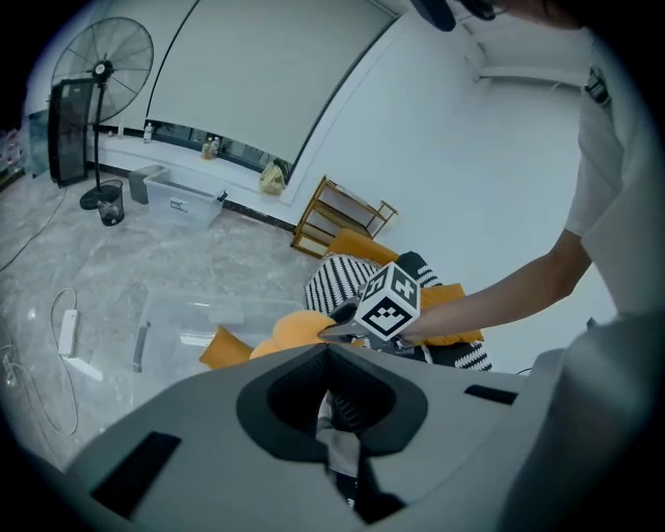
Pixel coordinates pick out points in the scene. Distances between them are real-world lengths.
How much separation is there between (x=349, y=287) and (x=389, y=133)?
1386 millimetres

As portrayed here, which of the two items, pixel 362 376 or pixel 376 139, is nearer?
pixel 362 376

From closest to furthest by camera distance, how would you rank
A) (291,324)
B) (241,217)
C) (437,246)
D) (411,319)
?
(411,319), (291,324), (437,246), (241,217)

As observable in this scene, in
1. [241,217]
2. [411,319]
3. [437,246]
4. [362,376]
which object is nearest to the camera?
[362,376]

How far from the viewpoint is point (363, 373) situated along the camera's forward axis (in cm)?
7.1

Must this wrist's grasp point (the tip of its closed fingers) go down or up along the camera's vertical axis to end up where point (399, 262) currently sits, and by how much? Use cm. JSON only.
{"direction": "up", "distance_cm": 8.2}

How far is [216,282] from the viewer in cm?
84.5

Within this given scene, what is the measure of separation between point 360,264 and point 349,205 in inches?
29.63

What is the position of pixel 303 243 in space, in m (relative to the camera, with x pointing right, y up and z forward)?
(-0.247, 0.208, 1.450)

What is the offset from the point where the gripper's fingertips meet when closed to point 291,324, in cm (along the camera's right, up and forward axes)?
(-8.3, -6.0, 17.9)

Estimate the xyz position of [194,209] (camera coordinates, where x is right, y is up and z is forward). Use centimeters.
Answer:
(-100.9, 42.2, 92.7)

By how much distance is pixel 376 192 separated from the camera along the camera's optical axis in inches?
58.37

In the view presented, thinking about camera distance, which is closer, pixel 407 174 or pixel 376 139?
pixel 376 139

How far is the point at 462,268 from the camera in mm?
863

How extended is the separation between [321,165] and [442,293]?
1357 mm

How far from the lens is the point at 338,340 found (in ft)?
0.884

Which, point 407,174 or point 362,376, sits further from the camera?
point 407,174

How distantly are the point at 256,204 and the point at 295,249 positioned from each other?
1.945 feet

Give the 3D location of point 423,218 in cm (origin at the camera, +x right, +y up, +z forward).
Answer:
(80.2, 40.9, 122.2)

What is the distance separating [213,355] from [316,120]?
1785mm

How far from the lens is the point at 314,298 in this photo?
1.025 metres

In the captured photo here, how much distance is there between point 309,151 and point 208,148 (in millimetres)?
950

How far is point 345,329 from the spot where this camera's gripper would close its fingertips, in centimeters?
15.9

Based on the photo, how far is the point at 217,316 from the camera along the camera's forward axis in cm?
59.0

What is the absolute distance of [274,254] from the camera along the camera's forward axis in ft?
4.254

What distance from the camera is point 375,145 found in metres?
1.186

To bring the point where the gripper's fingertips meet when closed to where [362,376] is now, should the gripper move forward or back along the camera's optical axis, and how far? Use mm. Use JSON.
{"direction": "back", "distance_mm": 38}
